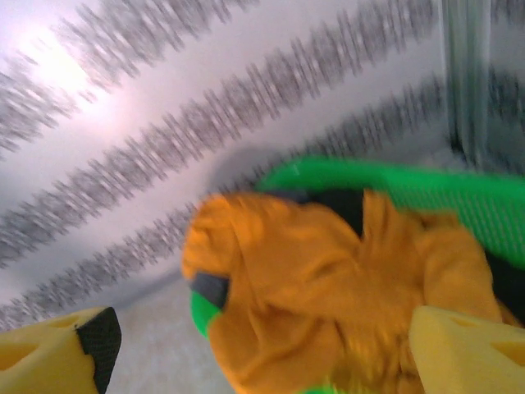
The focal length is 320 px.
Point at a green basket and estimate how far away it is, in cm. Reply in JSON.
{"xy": [487, 203], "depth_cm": 31.1}
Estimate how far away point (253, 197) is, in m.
0.41
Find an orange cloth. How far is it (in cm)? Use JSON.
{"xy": [323, 299], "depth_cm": 31.0}
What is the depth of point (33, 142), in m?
0.39
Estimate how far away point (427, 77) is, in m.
0.44
